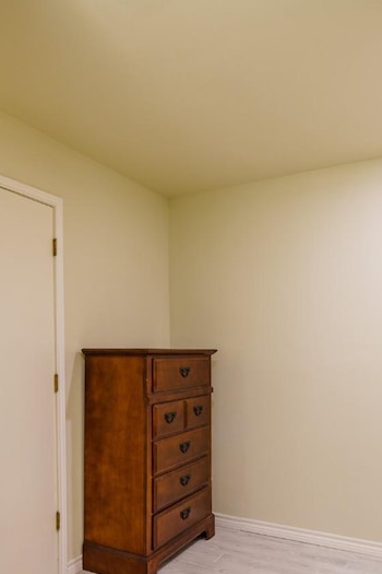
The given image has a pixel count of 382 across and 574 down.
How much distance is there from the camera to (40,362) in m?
2.59

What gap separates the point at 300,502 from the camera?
329 centimetres

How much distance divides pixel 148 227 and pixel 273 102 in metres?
1.44

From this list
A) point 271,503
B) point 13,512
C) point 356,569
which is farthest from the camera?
point 271,503

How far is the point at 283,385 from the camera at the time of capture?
11.3ft

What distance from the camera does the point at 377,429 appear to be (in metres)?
3.14

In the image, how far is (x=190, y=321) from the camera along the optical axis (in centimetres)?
382

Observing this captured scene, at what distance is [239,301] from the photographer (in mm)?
3647

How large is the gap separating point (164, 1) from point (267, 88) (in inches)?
29.4

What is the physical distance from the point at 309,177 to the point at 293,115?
0.87m

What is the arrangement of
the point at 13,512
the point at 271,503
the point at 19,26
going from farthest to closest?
the point at 271,503, the point at 13,512, the point at 19,26

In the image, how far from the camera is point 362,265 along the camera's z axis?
3.30m

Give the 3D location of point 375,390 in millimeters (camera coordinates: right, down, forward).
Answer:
(1139, 656, 3170)

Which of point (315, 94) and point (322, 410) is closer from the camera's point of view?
point (315, 94)

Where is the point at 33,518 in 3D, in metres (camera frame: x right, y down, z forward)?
(-0.81, 1.20, 2.44)

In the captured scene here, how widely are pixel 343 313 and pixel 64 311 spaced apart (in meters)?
1.77

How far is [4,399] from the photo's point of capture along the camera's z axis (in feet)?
7.64

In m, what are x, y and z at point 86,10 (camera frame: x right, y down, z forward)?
(-0.37, -0.95, 1.82)

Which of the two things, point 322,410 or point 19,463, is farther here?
point 322,410

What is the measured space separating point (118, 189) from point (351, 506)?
253cm

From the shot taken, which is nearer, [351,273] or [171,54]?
[171,54]

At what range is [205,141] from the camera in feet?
9.71

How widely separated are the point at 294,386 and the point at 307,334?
36 centimetres
